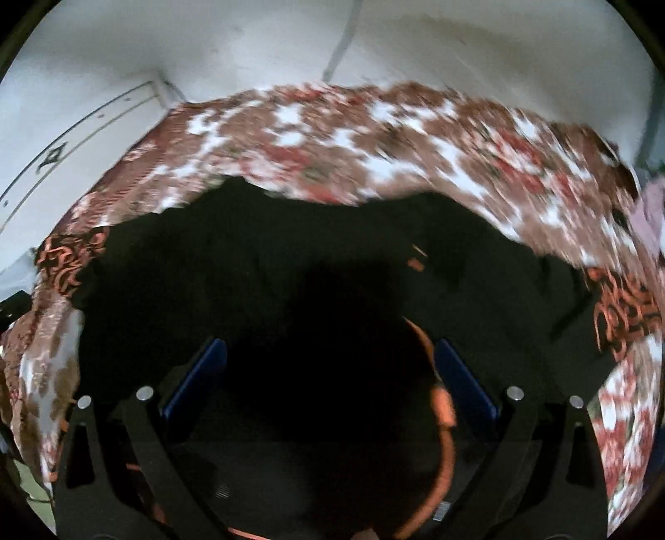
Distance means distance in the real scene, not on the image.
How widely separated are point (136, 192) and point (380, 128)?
24.59 inches

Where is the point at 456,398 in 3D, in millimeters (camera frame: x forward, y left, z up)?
(89, -52, -53)

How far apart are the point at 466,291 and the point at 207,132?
0.780m

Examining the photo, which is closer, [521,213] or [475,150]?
[521,213]

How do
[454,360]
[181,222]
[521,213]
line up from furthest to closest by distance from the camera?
[521,213] > [181,222] > [454,360]

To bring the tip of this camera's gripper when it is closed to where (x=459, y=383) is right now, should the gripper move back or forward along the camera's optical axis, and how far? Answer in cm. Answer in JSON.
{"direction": "back", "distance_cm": 4.0}

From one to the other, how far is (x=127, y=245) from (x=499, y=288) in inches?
20.56

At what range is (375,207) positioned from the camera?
27.6 centimetres

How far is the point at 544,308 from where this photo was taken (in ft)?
0.736

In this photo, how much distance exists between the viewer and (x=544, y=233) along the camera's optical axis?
329 millimetres

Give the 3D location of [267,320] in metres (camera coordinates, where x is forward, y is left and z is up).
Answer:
(0.221, 0.058, -0.044)

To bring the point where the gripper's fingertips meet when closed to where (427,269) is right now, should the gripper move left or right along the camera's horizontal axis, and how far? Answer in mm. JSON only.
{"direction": "right", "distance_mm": 95}

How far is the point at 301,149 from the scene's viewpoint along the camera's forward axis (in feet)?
1.610

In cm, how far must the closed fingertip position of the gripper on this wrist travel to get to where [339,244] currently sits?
14.4

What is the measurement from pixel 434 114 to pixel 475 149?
0.178 m

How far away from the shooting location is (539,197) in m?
0.392

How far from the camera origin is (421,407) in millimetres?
164

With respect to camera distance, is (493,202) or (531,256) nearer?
(531,256)

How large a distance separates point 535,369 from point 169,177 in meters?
0.726

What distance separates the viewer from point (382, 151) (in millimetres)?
486

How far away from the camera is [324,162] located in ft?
1.495

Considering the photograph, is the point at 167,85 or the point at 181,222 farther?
the point at 167,85

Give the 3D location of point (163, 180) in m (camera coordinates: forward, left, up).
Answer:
(0.477, 0.395, 0.214)

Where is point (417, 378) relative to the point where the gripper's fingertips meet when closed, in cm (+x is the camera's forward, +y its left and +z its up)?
(5.2, -6.6, -4.8)

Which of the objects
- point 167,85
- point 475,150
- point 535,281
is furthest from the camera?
point 167,85

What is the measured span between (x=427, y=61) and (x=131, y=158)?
3.283 feet

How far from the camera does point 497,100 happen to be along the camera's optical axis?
56.4 centimetres
